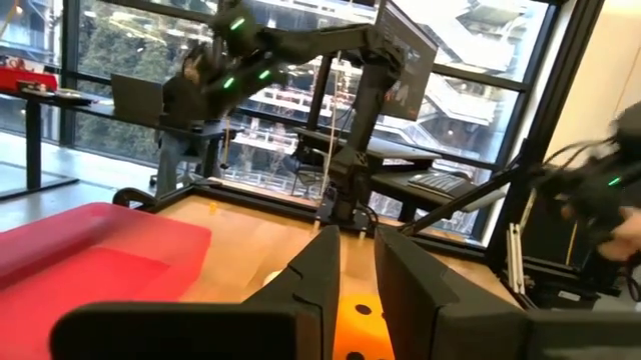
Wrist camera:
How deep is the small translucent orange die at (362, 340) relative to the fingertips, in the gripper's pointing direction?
14.4 cm
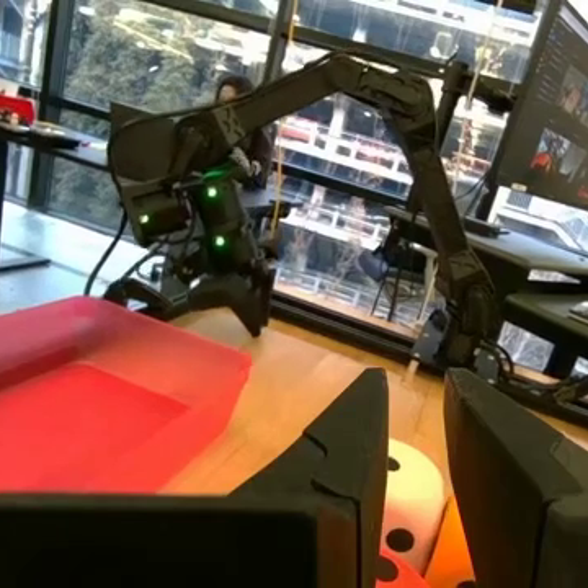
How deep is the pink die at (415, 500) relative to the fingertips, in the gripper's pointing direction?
16.4 cm
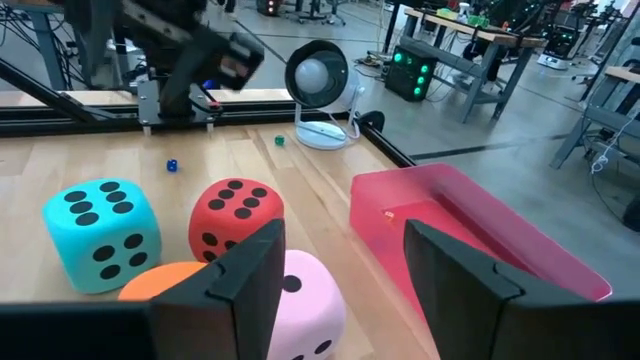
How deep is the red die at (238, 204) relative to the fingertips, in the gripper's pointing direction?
20.2 cm
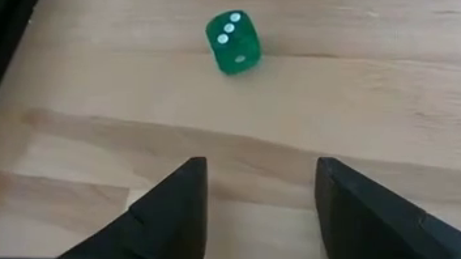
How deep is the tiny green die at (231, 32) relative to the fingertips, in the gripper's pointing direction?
2.5 cm
